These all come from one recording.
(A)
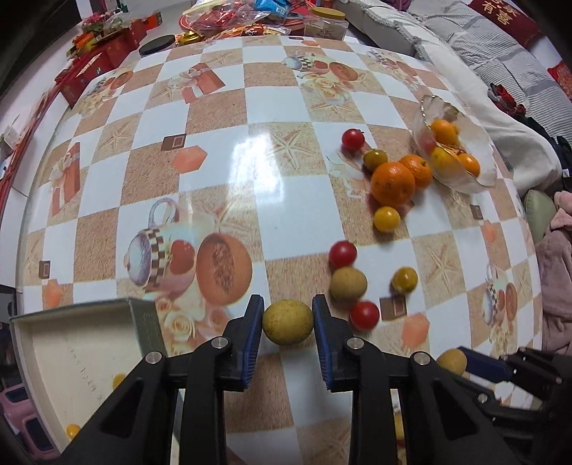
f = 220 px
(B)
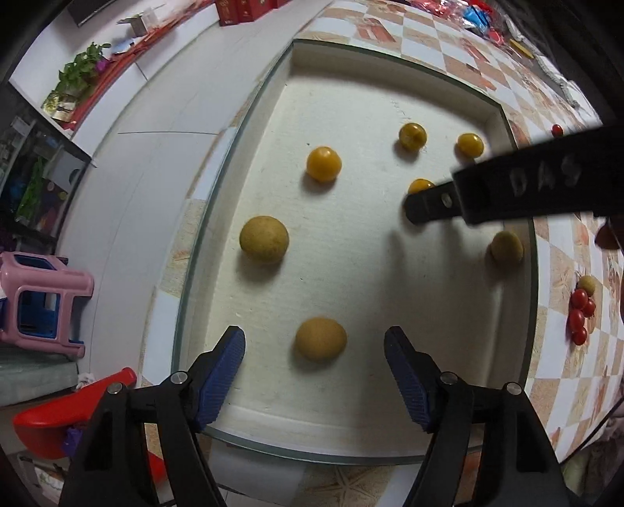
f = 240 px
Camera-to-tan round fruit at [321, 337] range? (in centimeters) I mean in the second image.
Depth: 11.4 centimetres.

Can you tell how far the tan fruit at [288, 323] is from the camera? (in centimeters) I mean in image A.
Roughly 10.4 centimetres.

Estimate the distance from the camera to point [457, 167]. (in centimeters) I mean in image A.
Estimated at 15.1 centimetres.

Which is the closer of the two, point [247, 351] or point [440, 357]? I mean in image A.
Point [247, 351].

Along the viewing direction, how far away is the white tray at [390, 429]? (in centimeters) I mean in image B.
It's 12.4 centimetres away.

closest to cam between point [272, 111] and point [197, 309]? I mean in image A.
Point [197, 309].

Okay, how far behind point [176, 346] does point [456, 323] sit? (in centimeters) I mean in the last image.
3.8 centimetres farther.

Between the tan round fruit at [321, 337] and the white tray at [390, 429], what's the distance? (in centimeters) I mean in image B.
Somewhere around 8.4 centimetres.

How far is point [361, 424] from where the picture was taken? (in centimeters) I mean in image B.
It's roughly 12.4 centimetres from the lens.

